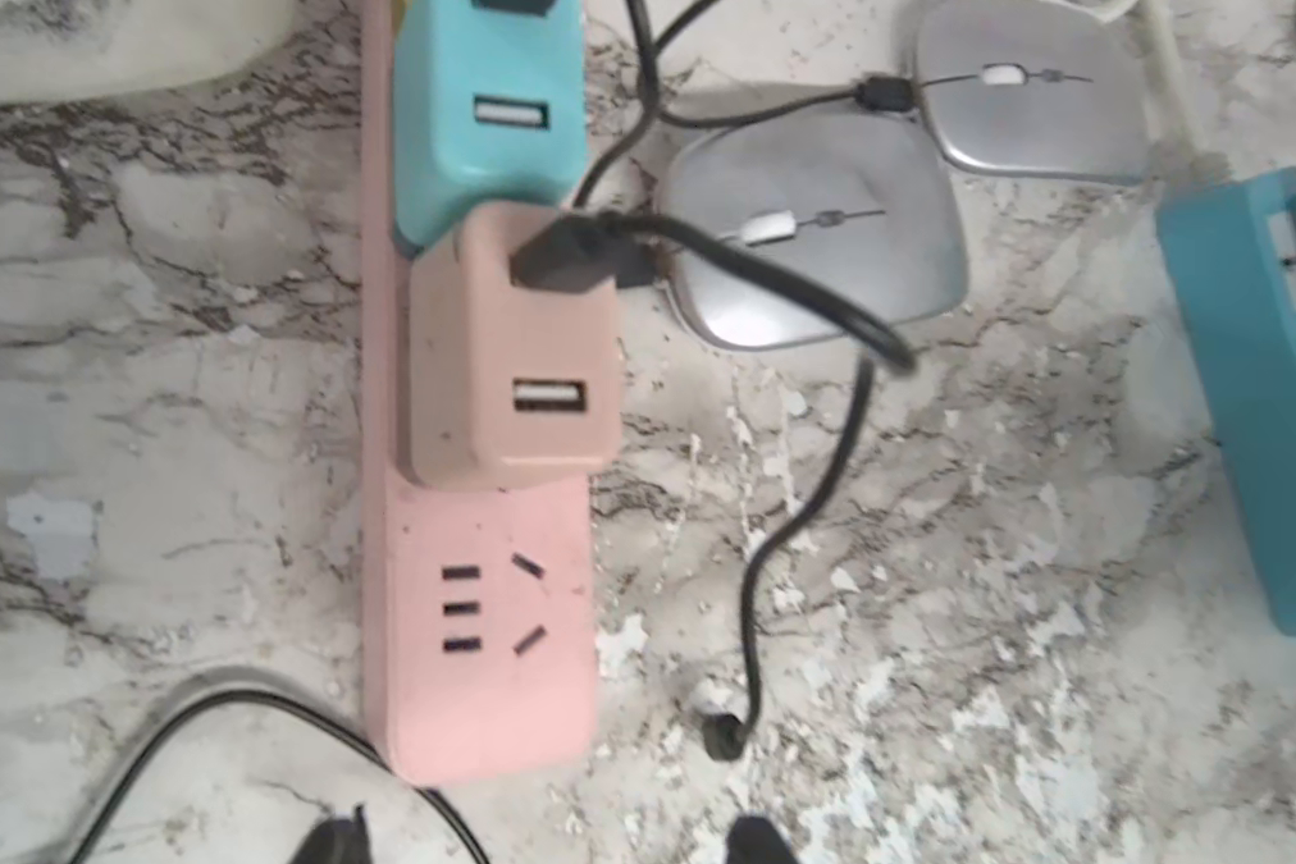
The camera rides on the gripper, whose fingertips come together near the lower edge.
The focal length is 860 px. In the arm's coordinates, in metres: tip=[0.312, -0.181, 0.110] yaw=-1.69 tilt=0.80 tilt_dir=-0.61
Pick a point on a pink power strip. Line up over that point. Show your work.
Pink power strip: at (478, 632)
Going straight down, the gripper lands at: (336, 720)
Offset right in the image ≈ 0.022 m
Offset up in the image ≈ 0.017 m
Image right, in the arm's axes = (cos(yaw), sin(yaw)) = (cos(-1.69), sin(-1.69)) = (-0.119, -0.993)
Image up, in the arm's axes = (-sin(yaw), cos(yaw)) = (0.993, -0.119)
Move = offset right × image right + offset up × image up = 0.022 × (-0.119, -0.993) + 0.017 × (0.993, -0.119) = (0.014, -0.024) m
Target = tip + move = (0.312, -0.181) + (0.014, -0.024) = (0.326, -0.205) m
Distance to move = √(0.014² + (-0.024)²) = 0.028 m
Already lined up (within 0.02 m)? 0.028 ≥ 0.02, so no
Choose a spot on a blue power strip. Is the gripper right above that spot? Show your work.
Blue power strip: at (1285, 402)
Going straight down, the gripper lands at: (336, 720)
Offset right in the image ≈ 0.328 m
Offset up in the image ≈ 0.081 m
Image right, in the arm's axes = (cos(yaw), sin(yaw)) = (cos(-1.69), sin(-1.69)) = (-0.119, -0.993)
Image up, in the arm's axes = (-sin(yaw), cos(yaw)) = (0.993, -0.119)
Move = offset right × image right + offset up × image up = 0.328 × (-0.119, -0.993) + 0.081 × (0.993, -0.119) = (0.041, -0.335) m
Target = tip + move = (0.312, -0.181) + (0.041, -0.335) = (0.353, -0.516) m
Distance to move = √(0.041² + (-0.335)²) = 0.337 m
Lined up (within 0.02 m)? 0.337 ≥ 0.02, so no
